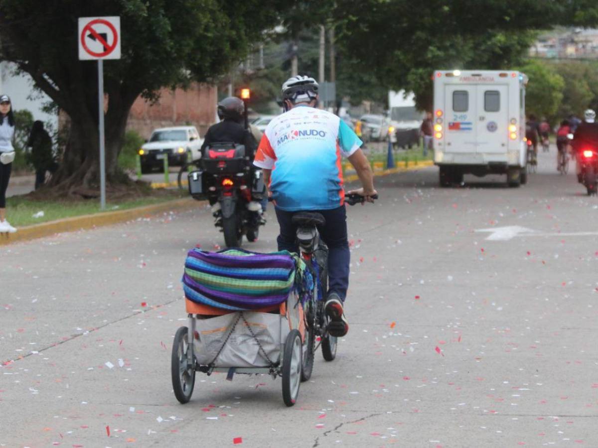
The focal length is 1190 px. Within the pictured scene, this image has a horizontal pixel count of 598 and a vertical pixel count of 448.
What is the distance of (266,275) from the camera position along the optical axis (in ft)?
21.1

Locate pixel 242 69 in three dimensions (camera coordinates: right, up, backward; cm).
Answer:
(-308, 843, -6488)

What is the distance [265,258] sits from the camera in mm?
6473

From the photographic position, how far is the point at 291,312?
6688mm

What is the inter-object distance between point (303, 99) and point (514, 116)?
2158 cm

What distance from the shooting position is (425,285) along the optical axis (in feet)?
37.6

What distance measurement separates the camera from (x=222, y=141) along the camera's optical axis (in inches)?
551

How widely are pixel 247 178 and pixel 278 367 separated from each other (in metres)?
7.49

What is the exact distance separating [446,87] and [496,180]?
4681 mm

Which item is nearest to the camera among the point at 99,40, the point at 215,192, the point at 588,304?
the point at 588,304

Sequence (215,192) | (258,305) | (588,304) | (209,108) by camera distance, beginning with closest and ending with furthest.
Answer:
(258,305) < (588,304) < (215,192) < (209,108)

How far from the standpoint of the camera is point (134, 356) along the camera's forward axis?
26.2ft

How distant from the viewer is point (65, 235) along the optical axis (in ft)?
54.0

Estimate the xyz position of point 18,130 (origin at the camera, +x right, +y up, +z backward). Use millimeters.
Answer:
(-7532, 2524, -32000)

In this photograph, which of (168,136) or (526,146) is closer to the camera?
(526,146)

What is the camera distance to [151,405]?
6570 millimetres

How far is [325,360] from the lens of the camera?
7.91 meters

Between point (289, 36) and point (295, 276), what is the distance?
71.1ft

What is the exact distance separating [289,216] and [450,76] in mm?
22183

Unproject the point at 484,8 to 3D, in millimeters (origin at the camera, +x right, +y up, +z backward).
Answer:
(4362, 5076, -27984)

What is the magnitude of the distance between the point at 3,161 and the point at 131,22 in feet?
18.0

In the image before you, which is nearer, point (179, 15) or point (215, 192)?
point (215, 192)

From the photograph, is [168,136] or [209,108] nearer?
[168,136]
